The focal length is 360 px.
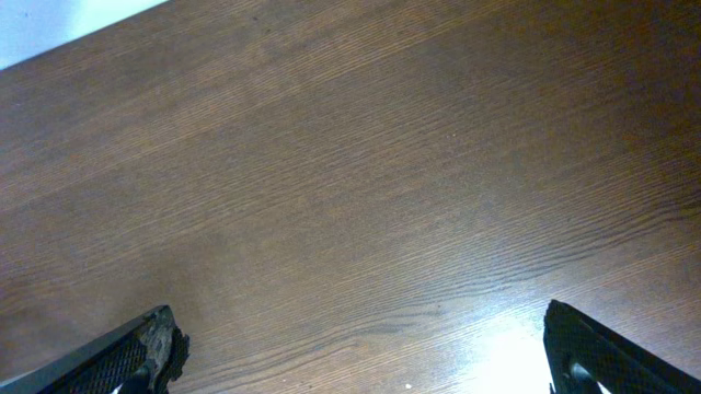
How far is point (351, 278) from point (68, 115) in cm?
35.9

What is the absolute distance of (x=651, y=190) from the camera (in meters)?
0.37

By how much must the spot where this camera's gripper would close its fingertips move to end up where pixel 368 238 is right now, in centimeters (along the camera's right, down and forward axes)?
(2.3, 1.0, 28.0)

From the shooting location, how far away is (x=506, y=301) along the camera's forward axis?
0.37m

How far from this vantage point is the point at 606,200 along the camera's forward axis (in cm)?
36.8

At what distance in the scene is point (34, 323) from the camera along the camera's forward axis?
387 mm

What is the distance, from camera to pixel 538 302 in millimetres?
369

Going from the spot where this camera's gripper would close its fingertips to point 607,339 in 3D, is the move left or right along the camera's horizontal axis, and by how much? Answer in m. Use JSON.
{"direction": "right", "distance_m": 0.054}

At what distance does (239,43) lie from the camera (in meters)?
0.38

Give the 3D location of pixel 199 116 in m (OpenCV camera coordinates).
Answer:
(-0.160, -0.086, 0.384)

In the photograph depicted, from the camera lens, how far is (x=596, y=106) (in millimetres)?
370

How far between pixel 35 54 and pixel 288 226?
1.115 ft

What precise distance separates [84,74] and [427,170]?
1.279 ft

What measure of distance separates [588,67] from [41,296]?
2.101 ft

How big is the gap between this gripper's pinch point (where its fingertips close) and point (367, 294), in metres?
0.29

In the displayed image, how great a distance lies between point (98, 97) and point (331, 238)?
0.984 ft

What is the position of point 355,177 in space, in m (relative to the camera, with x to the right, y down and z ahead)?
(0.009, -0.019, 0.377)

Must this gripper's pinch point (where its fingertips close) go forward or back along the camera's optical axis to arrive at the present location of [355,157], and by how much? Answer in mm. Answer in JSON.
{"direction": "forward", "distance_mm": 282}

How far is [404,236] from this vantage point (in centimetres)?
37.4

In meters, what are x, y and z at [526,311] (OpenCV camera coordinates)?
(0.187, 0.121, 0.369)

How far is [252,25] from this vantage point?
0.38 m

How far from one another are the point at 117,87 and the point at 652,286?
0.61 meters
